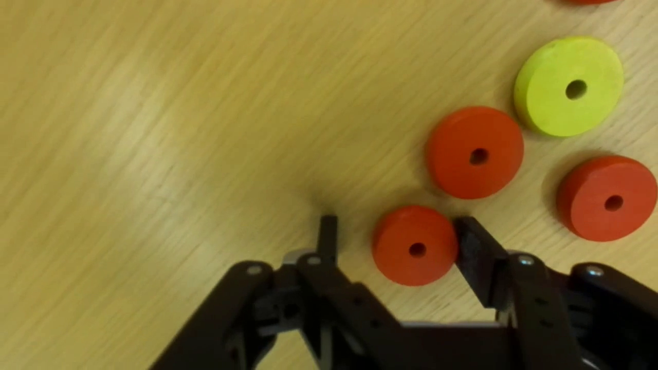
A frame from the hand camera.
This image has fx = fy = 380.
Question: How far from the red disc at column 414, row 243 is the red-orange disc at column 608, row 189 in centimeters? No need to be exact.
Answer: ~8 cm.

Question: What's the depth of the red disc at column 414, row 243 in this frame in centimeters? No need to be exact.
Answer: ~16 cm.

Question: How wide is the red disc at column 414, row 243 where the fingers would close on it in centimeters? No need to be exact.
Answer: ~4 cm.

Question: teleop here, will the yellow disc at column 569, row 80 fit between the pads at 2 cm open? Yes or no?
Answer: No.

